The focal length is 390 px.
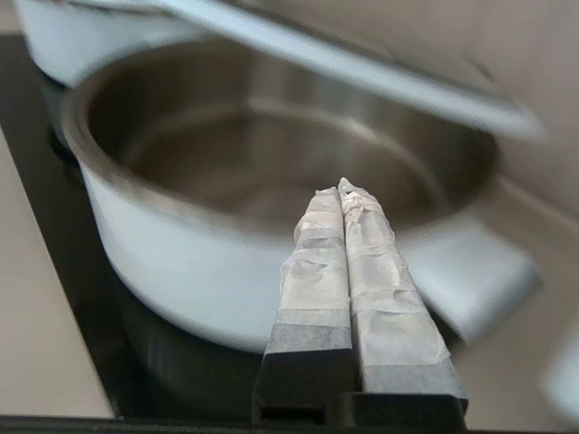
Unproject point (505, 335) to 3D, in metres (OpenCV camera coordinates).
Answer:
(0.162, 0.089, 0.282)

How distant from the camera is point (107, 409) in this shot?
22.8cm

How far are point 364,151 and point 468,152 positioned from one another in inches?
4.69

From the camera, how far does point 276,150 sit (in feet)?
1.384

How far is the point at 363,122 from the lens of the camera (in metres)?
0.414

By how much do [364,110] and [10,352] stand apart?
1.186 feet

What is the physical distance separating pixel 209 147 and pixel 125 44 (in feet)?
0.577

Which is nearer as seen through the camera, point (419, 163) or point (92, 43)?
point (419, 163)

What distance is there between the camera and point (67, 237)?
1.056 ft

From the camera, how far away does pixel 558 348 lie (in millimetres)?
276

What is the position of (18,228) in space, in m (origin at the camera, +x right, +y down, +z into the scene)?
(-0.220, 0.009, 0.326)

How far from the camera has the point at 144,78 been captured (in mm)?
364

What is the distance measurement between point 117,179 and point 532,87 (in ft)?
1.276

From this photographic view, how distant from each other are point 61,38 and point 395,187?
1.382ft

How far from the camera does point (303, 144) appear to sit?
1.395 feet

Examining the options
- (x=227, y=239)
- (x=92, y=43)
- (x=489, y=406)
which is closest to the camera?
(x=227, y=239)

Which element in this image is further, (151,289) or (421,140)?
(421,140)

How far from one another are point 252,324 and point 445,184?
0.657ft

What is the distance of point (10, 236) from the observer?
31.7 centimetres

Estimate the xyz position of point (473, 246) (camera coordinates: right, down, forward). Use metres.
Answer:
(0.109, 0.017, 0.225)

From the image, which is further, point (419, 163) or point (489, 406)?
point (419, 163)

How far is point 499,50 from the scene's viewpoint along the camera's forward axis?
394 millimetres

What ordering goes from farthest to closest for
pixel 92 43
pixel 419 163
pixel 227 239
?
pixel 92 43
pixel 419 163
pixel 227 239
